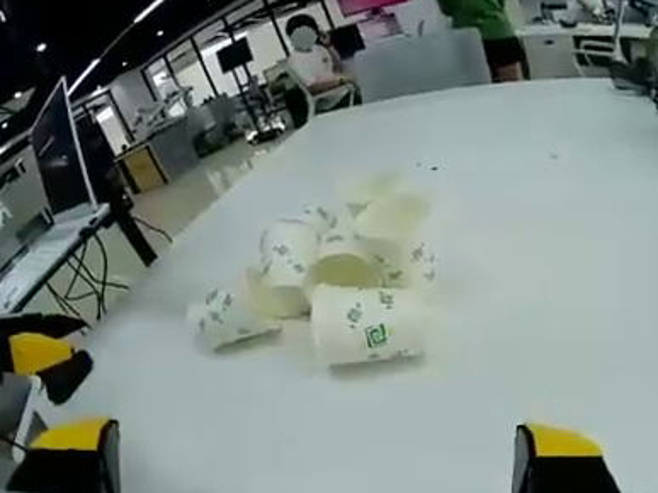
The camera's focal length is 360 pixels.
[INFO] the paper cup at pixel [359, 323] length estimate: 87 millimeters.
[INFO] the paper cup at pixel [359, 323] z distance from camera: 263 millimeters.
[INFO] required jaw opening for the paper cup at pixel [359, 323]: 56 millimeters.
